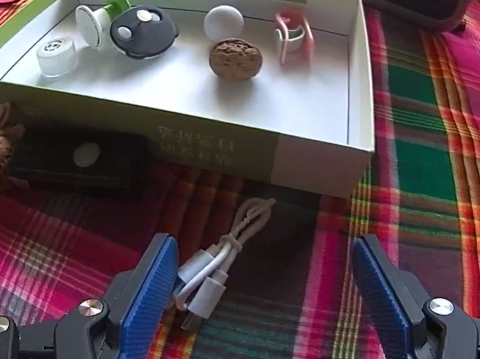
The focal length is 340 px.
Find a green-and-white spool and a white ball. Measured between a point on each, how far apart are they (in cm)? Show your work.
Green-and-white spool: at (100, 20), depth: about 19.1 cm
White ball: at (224, 21), depth: about 20.2 cm
Difference in the image plane: about 8.2 cm
Depth difference = 20.2 - 19.1 = 1.1 cm
Total distance = sqrt(difference in the image plane^2 + depth difference^2) = sqrt(8.2^2 + 1.1^2) = 8.3 cm
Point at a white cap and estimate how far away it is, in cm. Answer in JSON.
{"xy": [57, 57], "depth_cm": 17.4}
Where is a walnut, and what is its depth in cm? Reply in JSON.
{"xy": [235, 58], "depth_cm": 17.5}
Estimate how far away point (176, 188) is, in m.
0.148
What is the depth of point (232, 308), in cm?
11.8
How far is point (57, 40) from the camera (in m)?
0.182
